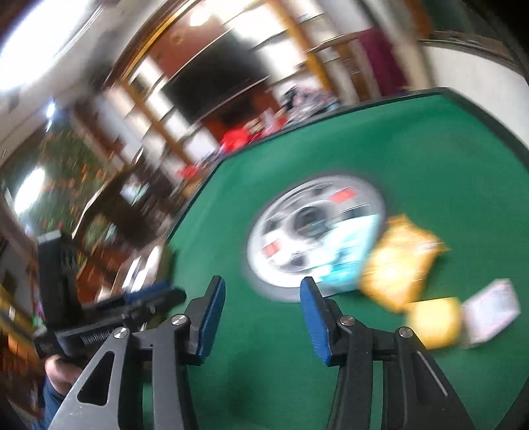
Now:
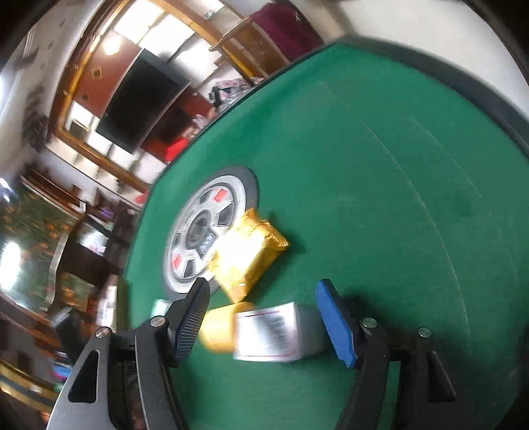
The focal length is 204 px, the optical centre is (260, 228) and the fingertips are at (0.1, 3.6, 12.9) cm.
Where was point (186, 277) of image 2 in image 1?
[288, 270]
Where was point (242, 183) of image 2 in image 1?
[377, 190]
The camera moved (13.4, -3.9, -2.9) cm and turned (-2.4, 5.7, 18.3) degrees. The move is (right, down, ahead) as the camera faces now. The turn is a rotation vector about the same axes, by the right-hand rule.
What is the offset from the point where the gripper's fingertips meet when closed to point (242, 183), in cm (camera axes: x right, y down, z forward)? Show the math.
Match in image 1: (377, 190)
Lens distortion: too large to triangulate
Estimated depth ≈ 28.7 cm
Right of the camera ≈ -2.6 cm
Down from the camera ≈ -6.5 cm
Offset = (right, down, depth) - fingertips = (-2.6, -6.5, 28.7) - (0.1, 3.6, 12.9) = (-2.7, -10.1, 15.8) cm
If I closed now, would that point be between the fingertips? no
